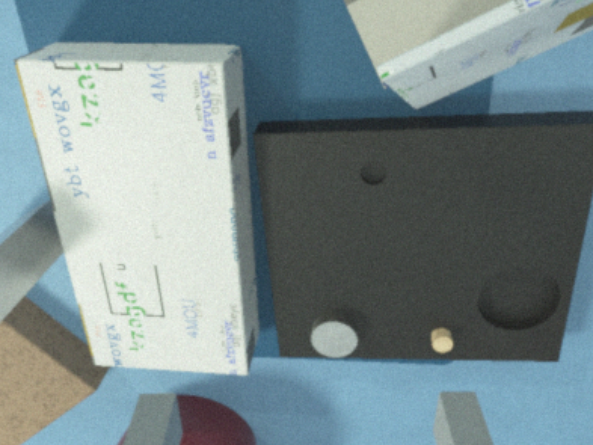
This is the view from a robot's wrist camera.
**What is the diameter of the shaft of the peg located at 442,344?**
Roughly 1 centimeter.

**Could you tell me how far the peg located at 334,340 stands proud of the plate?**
Roughly 1 centimeter.

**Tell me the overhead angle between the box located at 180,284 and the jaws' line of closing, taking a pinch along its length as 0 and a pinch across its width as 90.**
Roughly 90 deg.

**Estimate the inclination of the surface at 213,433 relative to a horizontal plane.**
Roughly 84 deg.

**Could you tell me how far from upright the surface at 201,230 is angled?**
Roughly 90 deg.

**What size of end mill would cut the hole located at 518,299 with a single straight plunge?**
Roughly 4 centimeters.

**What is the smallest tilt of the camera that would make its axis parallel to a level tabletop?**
Roughly 60 deg.

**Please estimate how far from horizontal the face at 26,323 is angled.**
Roughly 90 deg.

